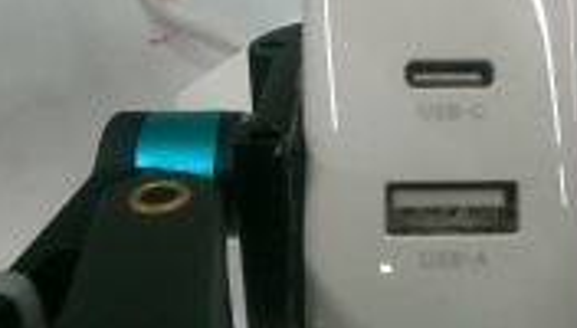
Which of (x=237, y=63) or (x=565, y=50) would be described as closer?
(x=565, y=50)

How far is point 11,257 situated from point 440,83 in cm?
26.7

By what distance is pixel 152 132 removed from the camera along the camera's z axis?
9.2cm

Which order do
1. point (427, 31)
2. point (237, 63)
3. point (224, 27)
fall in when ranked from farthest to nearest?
1. point (224, 27)
2. point (237, 63)
3. point (427, 31)

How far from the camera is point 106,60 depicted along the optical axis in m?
0.397

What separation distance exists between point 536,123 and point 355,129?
0.070 feet

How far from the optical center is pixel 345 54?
0.088 metres

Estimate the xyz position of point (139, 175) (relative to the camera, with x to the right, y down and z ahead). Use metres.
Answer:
(-0.016, 0.001, 0.082)

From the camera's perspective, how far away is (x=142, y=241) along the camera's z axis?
7.1 centimetres

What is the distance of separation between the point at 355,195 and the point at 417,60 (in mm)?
18

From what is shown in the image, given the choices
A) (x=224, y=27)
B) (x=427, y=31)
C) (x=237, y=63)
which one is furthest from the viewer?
(x=224, y=27)

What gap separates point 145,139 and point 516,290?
0.160ft

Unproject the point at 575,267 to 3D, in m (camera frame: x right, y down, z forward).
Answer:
(0.034, 0.012, 0.081)

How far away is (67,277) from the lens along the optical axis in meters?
0.080

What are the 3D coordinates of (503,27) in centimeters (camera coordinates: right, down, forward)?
(2.6, -1.7, 8.4)

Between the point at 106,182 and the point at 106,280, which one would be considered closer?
the point at 106,280

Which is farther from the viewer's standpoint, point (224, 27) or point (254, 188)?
point (224, 27)

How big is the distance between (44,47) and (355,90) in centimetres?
38.8

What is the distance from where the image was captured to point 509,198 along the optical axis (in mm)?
82

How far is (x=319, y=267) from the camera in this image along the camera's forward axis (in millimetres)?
87

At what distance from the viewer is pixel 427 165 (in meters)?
0.083

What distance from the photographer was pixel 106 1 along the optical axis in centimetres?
44.9
